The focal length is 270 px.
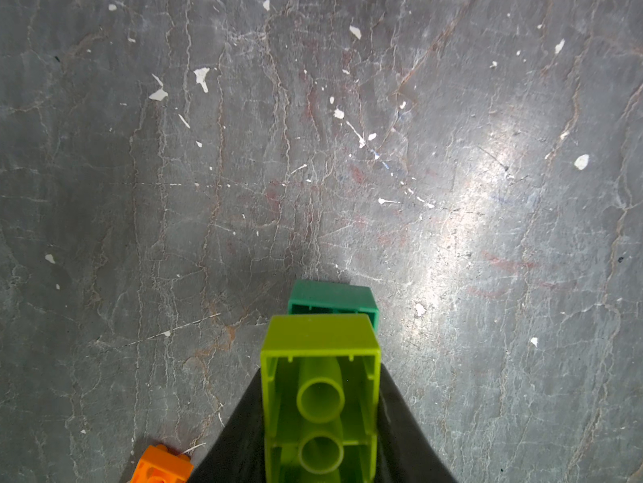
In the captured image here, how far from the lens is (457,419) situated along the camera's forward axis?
0.573 ft

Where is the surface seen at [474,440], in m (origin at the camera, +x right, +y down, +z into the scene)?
(0.099, 0.119, 0.178)

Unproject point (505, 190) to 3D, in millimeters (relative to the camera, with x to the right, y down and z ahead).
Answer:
(98, -26, 143)

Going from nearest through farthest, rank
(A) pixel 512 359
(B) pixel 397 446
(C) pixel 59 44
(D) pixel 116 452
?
(B) pixel 397 446, (C) pixel 59 44, (A) pixel 512 359, (D) pixel 116 452

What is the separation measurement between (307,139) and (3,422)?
26.4 cm

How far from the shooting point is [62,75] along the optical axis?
0.135 m

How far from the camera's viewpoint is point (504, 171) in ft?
0.462

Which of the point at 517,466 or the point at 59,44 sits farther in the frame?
the point at 517,466

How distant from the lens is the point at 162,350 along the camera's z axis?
168mm

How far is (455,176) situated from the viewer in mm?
142

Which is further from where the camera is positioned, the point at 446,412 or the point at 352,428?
the point at 446,412

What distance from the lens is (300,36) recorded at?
0.423 feet

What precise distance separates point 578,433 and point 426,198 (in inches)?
6.90

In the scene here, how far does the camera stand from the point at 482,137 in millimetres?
137

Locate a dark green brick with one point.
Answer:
[333, 298]

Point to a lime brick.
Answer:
(321, 397)

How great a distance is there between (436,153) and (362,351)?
0.356 ft

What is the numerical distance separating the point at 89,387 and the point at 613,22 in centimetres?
34.5

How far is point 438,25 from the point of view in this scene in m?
0.126
